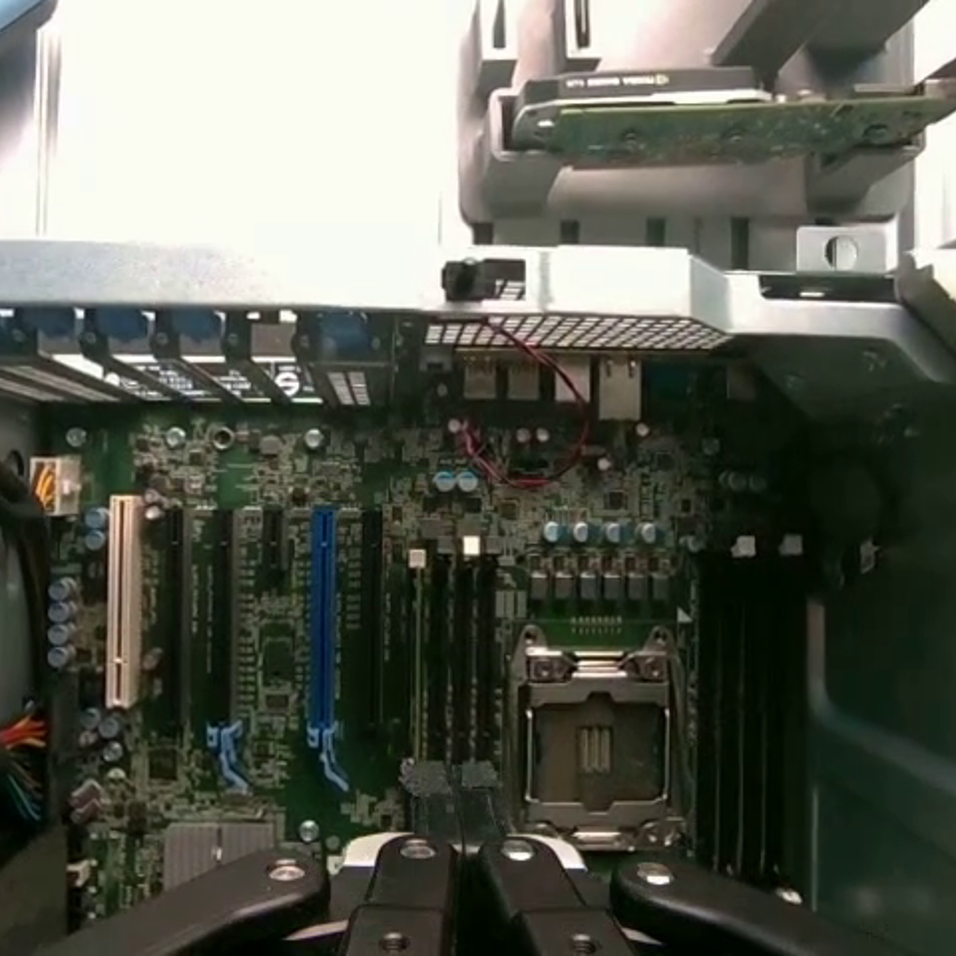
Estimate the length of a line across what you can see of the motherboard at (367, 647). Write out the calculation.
Real span ≈ 27.1 cm
Edges: (53, 665), (695, 629)
Apparent span = √((695 - 53)² + (665 - 629)²) = 643 px
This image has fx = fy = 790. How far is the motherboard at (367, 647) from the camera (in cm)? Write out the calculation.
Distance = focal length × real span / apparent span = 790 × 27.1 / 643 = 33.3 cm
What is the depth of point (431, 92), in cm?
35.5
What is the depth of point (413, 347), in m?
0.305
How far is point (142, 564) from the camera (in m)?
0.331
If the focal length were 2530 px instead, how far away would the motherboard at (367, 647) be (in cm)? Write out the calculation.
Distance = focal length × real span / apparent span = 2530 × 27.1 / 643 = 106.6 cm
